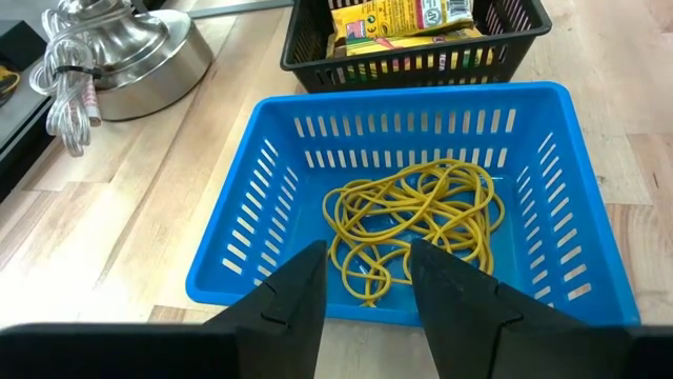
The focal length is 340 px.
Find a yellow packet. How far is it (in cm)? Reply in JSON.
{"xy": [380, 17], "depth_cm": 23.1}
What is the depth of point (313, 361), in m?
0.08
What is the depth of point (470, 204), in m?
0.19
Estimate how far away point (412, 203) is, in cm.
18.2
